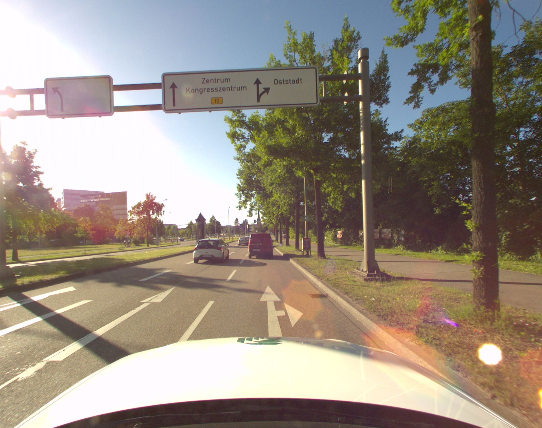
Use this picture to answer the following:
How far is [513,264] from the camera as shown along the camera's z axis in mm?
9611

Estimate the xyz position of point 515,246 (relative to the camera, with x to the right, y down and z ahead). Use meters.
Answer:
(11.51, 1.57, 13.37)

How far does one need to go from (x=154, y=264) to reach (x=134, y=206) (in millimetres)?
40819

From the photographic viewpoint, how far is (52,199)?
25.1 metres

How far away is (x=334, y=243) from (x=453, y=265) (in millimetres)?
21669

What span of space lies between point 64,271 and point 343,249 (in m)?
19.9

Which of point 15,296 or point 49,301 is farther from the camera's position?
point 15,296

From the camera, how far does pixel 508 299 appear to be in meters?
5.49

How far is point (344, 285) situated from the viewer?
706 cm

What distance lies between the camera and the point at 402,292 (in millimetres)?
6227

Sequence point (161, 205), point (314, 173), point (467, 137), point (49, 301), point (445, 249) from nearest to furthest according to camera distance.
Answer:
point (467, 137)
point (49, 301)
point (314, 173)
point (445, 249)
point (161, 205)

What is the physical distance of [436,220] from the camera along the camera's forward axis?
57.8 feet

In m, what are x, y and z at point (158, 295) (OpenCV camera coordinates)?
(-2.97, 2.12, 6.76)

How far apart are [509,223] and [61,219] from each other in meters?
36.4

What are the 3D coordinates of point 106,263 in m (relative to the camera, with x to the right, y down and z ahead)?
(-8.57, 2.55, 13.35)

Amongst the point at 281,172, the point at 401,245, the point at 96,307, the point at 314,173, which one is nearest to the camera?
the point at 96,307

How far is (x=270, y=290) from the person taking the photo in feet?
24.4

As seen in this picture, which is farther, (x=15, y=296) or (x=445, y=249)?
(x=445, y=249)

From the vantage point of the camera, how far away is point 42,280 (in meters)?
8.55

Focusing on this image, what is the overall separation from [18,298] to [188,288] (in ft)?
14.3

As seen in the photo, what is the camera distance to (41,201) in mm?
24132

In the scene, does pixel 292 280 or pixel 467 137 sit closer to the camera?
pixel 467 137

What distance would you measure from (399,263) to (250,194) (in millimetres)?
26183
